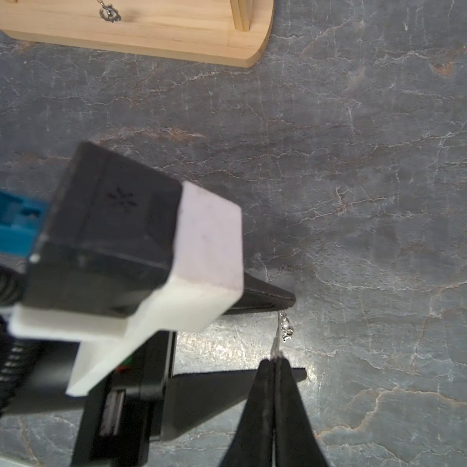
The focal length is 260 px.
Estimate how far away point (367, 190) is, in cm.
23.1
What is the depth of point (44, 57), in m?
0.243
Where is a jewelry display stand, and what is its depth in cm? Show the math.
Position in the image: (213, 31)
Edge pixels: (6, 33), (269, 33)
Span in the image = 269 - 6 = 263 px
Physical span: about 23.9 cm
Depth = focal length * physical span / span in the image = 260 * 23.9 / 263 = 23.6 cm
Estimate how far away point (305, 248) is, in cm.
23.1
